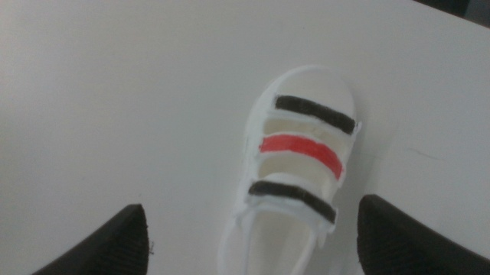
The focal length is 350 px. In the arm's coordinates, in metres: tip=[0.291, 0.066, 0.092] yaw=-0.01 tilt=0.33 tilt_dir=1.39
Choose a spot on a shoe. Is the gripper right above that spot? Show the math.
Shoe: at (295, 161)
Spot straight below the gripper: (250, 206)
Gap right in the picture ≈ 0.020 m
Gap up in the picture ≈ 0.019 m
Picture right, in the arm's axes = (cos(yaw), sin(yaw)) = (cos(-0.01), sin(-0.01)) = (1.000, -0.010)
Picture up, in the arm's axes = (-sin(yaw), cos(yaw)) = (0.010, 1.000)
Move = gap right * picture right + gap up * picture up = 0.020 * (1.000, -0.010) + 0.019 * (0.010, 1.000) = (0.020, 0.019) m
New position = tip + move = (0.291, 0.066) + (0.020, 0.019) = (0.311, 0.085) m
Length of the move = sqrt(0.020^2 + 0.019^2) = 0.028 m
Lined up (within 0.02 m)? 0.028 >= 0.02, so no
